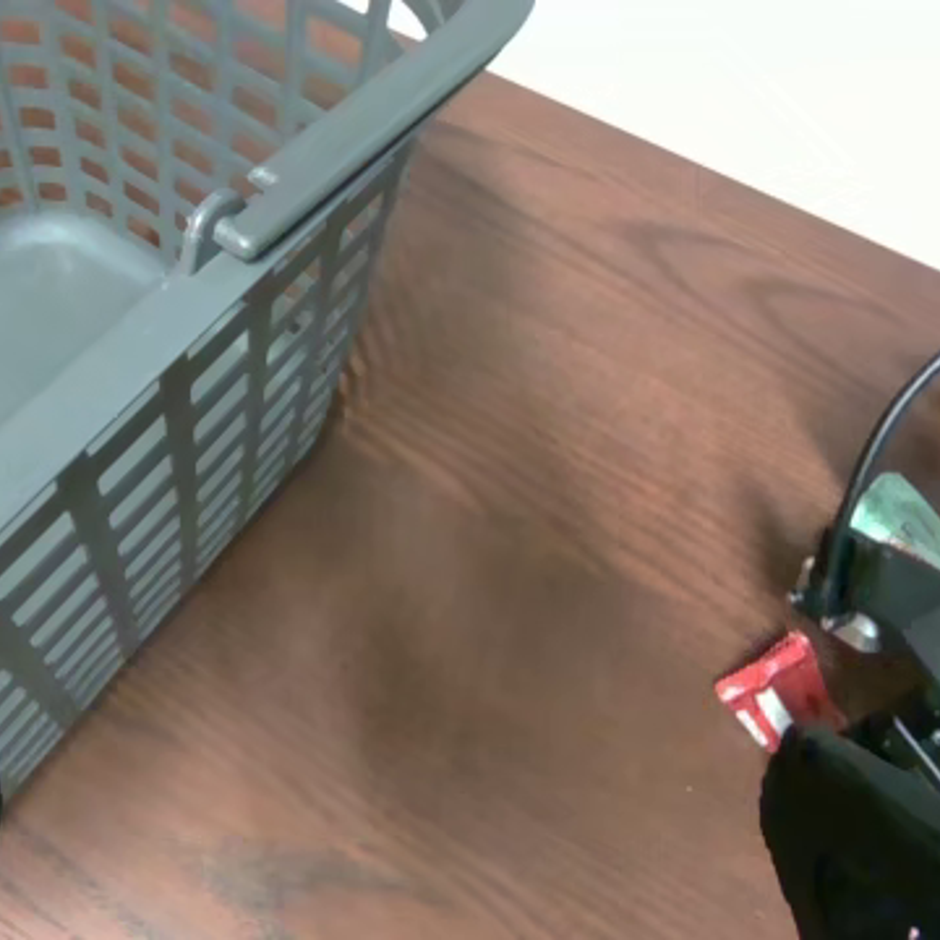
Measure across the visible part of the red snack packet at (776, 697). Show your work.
Actual size ≈ 4.7 cm
Edge pixels: (738, 715), (821, 677)
Size in pixels = √((821 - 738)² + (715 - 677)²) = 91 px
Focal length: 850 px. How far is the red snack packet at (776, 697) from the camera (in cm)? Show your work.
Distance from the camera = focal length · actual size / size in pixels = 850 · 4.7 / 91 = 43.9 cm
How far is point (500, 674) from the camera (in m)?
0.43
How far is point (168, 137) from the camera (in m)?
0.41
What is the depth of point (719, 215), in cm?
60.5
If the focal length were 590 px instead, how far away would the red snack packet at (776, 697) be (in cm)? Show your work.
Distance from the camera = focal length · actual size / size in pixels = 590 · 4.7 / 91 = 30.5 cm
